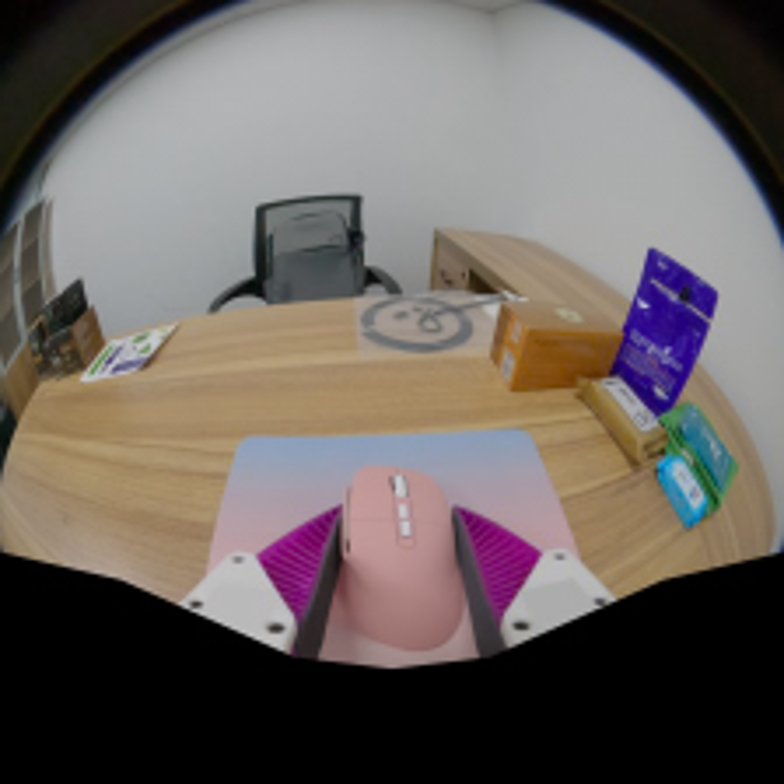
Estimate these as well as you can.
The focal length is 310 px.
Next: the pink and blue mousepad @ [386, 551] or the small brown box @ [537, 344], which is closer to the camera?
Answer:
That would be the pink and blue mousepad.
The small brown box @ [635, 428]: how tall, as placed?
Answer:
It stands 31 mm high.
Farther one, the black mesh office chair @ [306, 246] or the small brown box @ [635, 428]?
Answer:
My answer is the black mesh office chair.
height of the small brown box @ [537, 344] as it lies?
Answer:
It's 77 mm tall.
